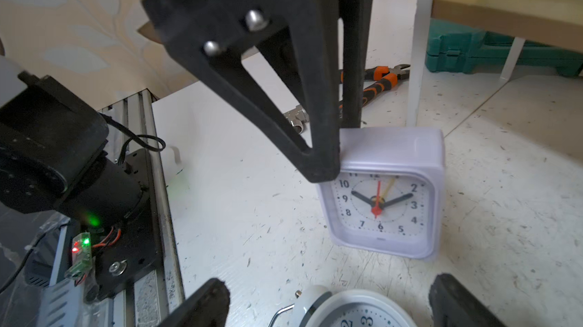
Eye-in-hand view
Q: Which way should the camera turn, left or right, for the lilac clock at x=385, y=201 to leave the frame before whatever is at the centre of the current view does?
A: Left.
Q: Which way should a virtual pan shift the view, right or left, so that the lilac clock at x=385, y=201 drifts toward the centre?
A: Right.
